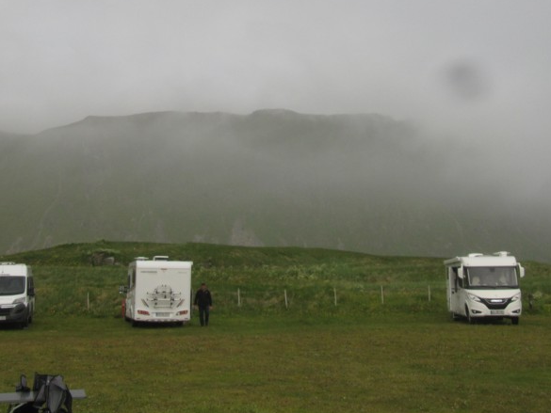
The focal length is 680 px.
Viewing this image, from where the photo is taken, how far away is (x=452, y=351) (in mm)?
20096

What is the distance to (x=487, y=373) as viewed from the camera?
1623 cm

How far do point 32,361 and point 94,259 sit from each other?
48981 mm

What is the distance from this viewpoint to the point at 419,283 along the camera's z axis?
161ft

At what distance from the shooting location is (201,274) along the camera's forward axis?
4930 centimetres

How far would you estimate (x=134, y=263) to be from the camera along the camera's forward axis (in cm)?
3078

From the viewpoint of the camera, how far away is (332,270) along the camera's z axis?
206 feet

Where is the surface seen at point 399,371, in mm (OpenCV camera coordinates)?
(3011, 3986, 16595)

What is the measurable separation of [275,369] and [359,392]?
12.0 feet

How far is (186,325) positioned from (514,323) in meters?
14.4

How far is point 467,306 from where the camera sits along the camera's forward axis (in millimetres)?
29456

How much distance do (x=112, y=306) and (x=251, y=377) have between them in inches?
904

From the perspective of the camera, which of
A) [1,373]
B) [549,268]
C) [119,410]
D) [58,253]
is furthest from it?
[58,253]

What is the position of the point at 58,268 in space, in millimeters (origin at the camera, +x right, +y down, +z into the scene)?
(-16916, 4850, 54279)

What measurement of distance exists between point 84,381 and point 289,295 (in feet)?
80.2

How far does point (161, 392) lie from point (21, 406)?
16.9 feet

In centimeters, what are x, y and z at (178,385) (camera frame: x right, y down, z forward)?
(-205, 378, 1469)

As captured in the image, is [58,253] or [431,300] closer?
[431,300]

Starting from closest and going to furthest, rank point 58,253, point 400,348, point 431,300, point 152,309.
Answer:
point 400,348 → point 152,309 → point 431,300 → point 58,253

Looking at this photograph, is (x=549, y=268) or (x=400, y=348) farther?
(x=549, y=268)

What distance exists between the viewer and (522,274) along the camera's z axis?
30123 mm

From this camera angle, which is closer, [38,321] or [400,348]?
[400,348]

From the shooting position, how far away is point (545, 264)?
64.5 meters
